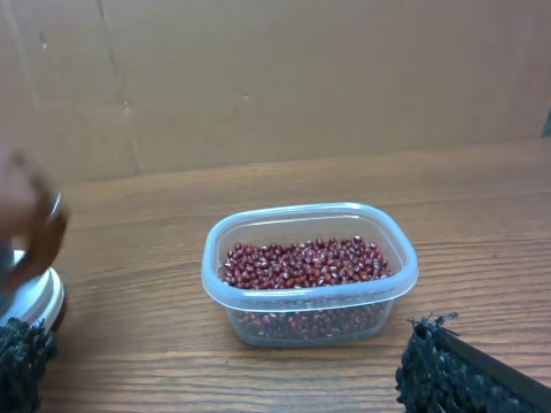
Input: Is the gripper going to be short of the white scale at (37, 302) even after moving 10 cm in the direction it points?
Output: Yes
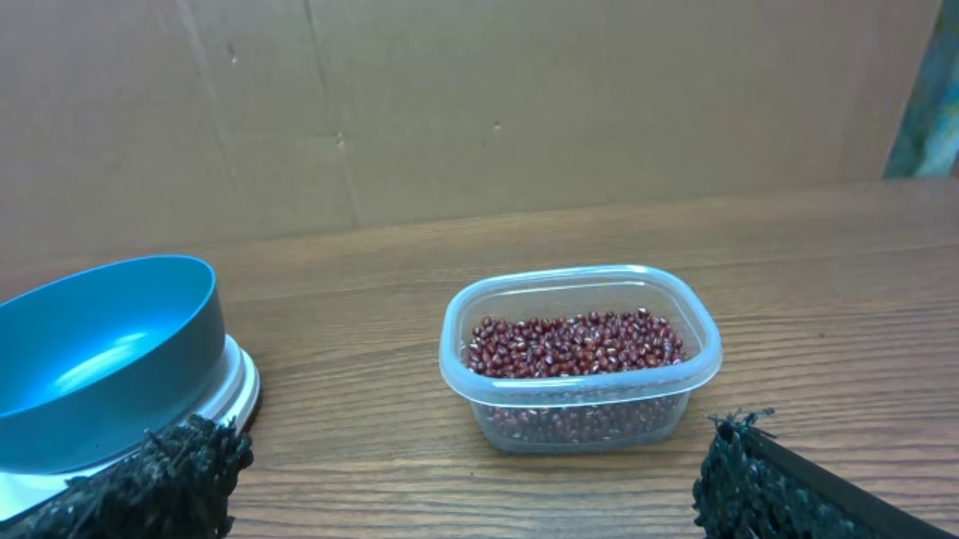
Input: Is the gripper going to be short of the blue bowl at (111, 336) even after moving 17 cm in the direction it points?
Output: Yes
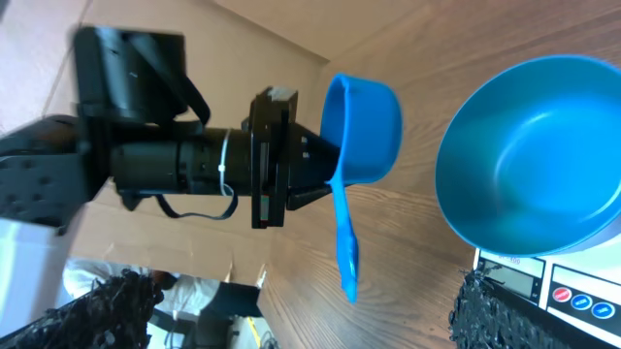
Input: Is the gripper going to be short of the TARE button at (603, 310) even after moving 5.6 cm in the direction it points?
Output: Yes
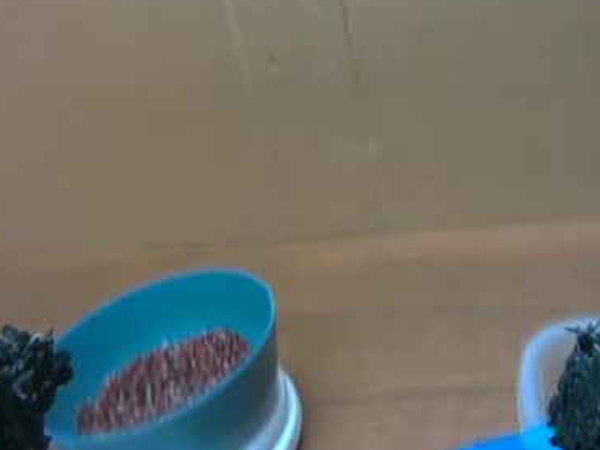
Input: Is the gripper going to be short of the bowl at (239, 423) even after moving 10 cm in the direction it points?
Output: Yes
